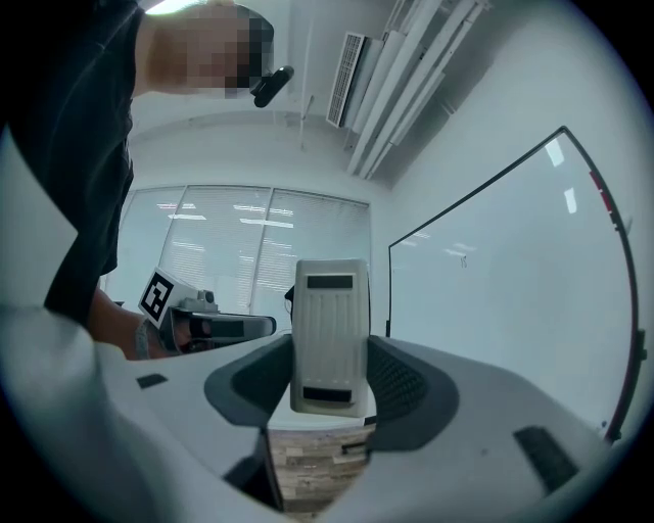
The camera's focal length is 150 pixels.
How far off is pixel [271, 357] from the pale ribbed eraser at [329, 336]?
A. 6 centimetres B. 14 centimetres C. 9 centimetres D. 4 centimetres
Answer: D. 4 centimetres
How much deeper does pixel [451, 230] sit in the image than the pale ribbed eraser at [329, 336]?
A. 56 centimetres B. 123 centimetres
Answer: A. 56 centimetres
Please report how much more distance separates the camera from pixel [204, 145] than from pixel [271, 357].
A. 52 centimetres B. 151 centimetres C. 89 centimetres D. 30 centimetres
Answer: B. 151 centimetres
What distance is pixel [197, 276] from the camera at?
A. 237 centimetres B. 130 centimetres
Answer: B. 130 centimetres
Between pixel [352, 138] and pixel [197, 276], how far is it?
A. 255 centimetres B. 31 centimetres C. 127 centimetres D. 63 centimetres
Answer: A. 255 centimetres
